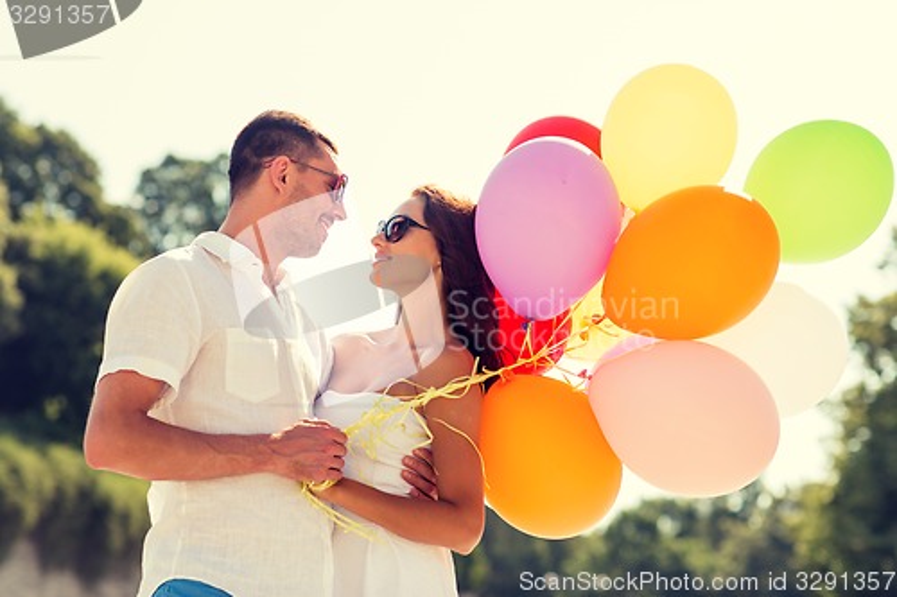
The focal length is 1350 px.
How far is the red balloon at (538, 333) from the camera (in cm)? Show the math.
Edges: (496, 291), (544, 372)
True size ≈ 31.8 cm
Size in the image = √((544 − 496)² + (372 − 291)²) = 94 px
Depth = focal length × true size ÷ size in the image = 1350 × 31.8 ÷ 94 = 456.7 cm
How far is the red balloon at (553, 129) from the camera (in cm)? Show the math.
Edges: (505, 150), (601, 154)
True size ≈ 34.1 cm
Size in the image = √((601 − 505)² + (154 − 150)²) = 96 px
Depth = focal length × true size ÷ size in the image = 1350 × 34.1 ÷ 96 = 479.5 cm
